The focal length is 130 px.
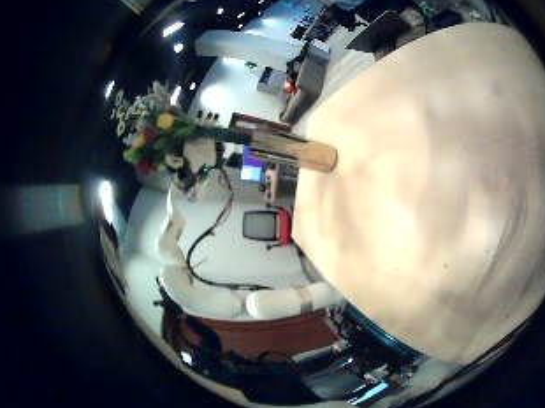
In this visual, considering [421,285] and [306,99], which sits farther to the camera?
[306,99]

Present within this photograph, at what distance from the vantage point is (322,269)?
45.5cm

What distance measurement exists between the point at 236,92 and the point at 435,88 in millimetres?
4552

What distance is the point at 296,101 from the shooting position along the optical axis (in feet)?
7.686

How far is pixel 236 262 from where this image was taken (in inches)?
83.02

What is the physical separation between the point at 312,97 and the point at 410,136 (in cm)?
294.0

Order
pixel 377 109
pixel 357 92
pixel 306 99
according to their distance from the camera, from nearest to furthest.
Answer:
pixel 377 109
pixel 357 92
pixel 306 99

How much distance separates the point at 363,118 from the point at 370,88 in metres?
0.108

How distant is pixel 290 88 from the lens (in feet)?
7.583

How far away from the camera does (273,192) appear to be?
1475mm

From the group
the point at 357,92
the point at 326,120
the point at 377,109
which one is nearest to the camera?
the point at 377,109

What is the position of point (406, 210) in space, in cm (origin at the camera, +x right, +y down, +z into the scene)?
(23.4, 2.3, 15.5)

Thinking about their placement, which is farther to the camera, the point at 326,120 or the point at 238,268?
the point at 238,268

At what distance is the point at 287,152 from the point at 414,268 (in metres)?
0.411

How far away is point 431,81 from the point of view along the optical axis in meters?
0.046

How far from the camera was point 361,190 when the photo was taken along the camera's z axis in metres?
0.276

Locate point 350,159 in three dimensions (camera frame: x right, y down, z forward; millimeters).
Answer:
(219, -129, 318)

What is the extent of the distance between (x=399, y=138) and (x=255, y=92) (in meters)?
4.463

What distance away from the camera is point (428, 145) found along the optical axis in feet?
0.326

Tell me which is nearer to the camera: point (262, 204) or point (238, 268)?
point (238, 268)

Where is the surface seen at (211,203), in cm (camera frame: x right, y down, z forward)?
(-112.4, 1.3, 251.0)

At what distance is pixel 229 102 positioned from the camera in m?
3.250

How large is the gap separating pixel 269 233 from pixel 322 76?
3.155 m
